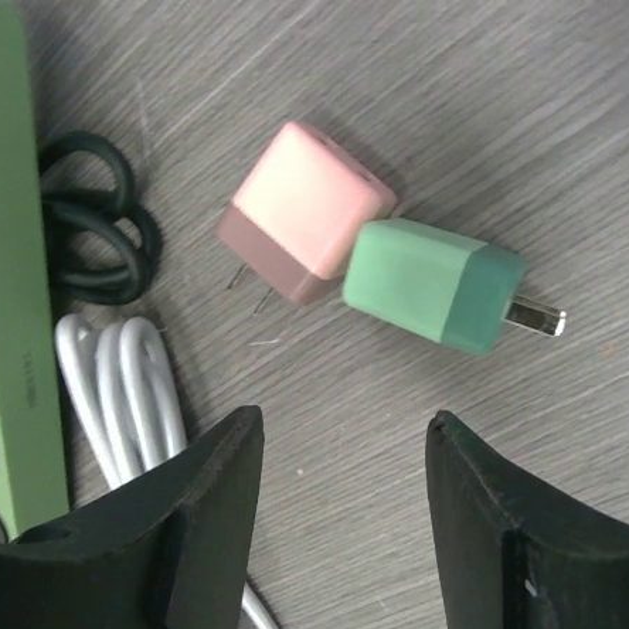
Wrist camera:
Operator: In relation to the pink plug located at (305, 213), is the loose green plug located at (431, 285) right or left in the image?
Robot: right
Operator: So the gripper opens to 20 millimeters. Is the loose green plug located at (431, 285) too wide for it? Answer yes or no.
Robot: Yes
